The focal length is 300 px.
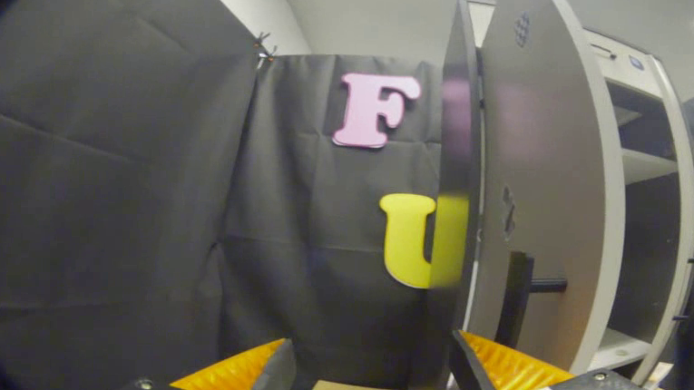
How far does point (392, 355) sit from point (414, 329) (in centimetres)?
14.4

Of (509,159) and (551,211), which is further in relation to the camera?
(509,159)

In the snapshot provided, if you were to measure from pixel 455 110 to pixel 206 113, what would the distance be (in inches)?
31.01

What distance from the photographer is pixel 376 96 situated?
1.07 meters

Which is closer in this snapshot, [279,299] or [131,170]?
[131,170]

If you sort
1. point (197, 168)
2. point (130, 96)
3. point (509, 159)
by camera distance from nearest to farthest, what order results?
1. point (509, 159)
2. point (130, 96)
3. point (197, 168)

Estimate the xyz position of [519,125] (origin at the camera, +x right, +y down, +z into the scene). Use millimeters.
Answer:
(182, -85, 262)

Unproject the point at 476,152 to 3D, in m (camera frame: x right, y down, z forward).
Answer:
(0.191, -0.072, 0.396)

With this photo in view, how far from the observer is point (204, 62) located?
0.81m

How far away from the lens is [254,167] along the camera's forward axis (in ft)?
3.47

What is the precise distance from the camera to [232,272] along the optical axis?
97.8cm

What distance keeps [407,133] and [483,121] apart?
625 millimetres

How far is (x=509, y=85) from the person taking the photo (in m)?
0.29

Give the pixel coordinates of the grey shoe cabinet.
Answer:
(646, 165)

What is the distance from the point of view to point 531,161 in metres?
0.23

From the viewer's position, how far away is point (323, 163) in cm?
103.8

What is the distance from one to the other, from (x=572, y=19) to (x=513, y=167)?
7.56 inches

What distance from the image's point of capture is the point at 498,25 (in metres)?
0.30
